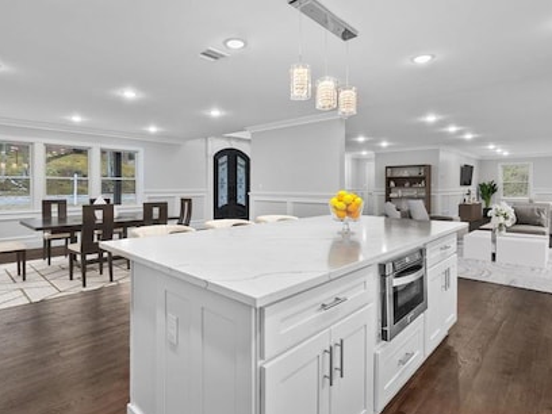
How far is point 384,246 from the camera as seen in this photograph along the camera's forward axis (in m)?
2.03

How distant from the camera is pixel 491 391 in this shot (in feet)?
7.62

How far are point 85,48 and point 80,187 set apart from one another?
4943 mm

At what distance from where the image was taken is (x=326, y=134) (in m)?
6.16

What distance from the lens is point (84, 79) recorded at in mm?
3720

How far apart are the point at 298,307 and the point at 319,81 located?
1.84m

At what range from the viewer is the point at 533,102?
17.6 feet

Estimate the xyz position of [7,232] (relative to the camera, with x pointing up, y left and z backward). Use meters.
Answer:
(-0.44, 4.85, -6.03)

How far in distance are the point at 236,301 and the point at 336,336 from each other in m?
0.55

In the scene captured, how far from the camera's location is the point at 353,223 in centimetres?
327

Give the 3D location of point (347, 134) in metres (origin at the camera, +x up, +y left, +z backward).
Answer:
(1.77, -1.68, -8.38)

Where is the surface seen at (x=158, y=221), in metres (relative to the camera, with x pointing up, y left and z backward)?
(-0.20, 1.84, -5.36)

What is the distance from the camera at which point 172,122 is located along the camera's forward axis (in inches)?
253

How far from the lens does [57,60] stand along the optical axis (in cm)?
312

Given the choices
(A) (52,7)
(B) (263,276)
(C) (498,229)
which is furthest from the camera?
(C) (498,229)

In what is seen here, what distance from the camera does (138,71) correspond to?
349cm

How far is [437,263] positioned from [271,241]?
4.29ft

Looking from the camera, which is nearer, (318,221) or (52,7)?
(52,7)

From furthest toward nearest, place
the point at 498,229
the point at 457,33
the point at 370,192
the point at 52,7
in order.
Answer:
the point at 370,192
the point at 498,229
the point at 457,33
the point at 52,7

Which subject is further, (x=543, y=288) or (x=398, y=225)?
(x=543, y=288)

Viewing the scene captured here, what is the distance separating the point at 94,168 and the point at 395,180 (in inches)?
372

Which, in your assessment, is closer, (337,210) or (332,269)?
(332,269)

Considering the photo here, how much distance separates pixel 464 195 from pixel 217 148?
919 cm
